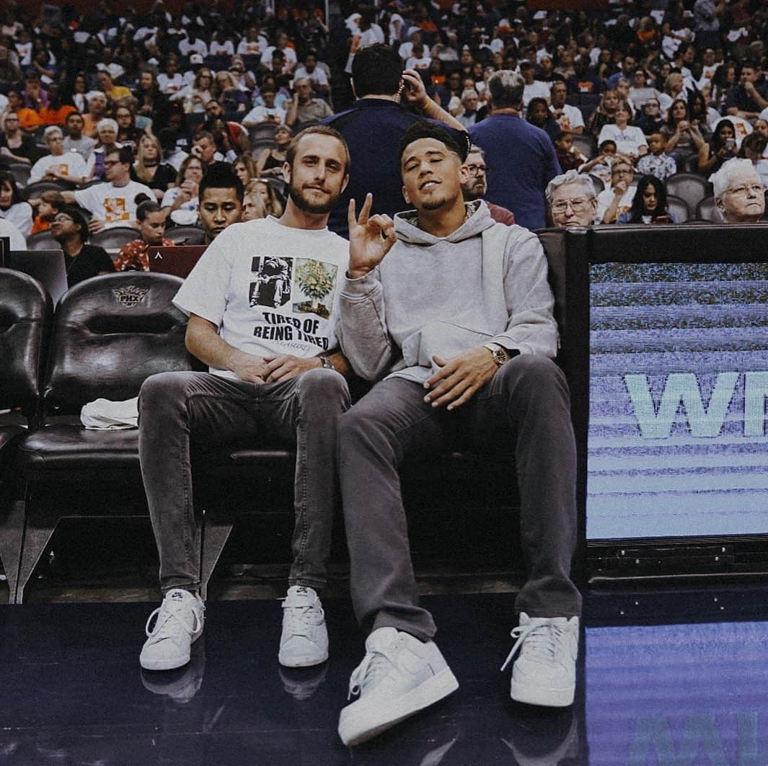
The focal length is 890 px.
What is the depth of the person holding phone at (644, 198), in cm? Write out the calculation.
Opposite edges: (618, 219), (672, 219)
True size across the view ~ 30.5 cm
Apparent size = 672 - 618 = 54 px
Depth = focal length * true size / apparent size = 890 * 30.5 / 54 = 502.7 cm
